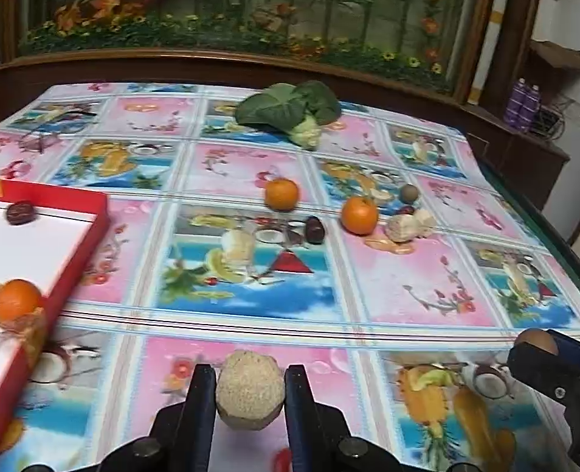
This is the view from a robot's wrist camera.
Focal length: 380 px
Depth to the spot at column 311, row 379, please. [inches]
approximately 8.0 inches
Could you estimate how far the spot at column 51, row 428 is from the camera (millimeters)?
approximately 140 millimeters
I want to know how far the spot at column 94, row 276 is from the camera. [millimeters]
approximately 235 millimeters
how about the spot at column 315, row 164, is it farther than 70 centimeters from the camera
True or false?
false
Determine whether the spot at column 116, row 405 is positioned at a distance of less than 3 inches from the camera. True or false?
false
